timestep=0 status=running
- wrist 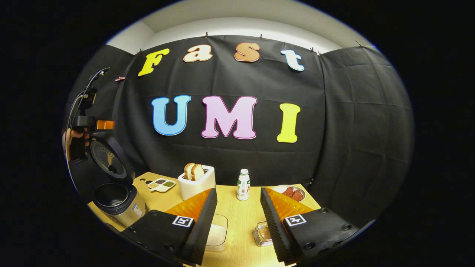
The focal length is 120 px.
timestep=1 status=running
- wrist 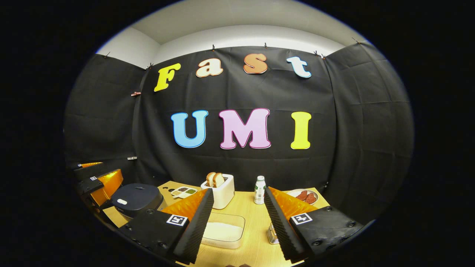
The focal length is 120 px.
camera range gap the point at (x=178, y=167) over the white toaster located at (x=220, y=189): 34.3 centimetres
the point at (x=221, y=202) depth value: 53.3 centimetres
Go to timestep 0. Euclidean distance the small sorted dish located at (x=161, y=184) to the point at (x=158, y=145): 33.3 centimetres
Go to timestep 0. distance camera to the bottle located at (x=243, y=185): 54.0 centimetres
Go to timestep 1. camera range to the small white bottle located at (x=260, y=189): 57.5 centimetres
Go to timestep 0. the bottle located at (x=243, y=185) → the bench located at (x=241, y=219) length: 19.7 centimetres
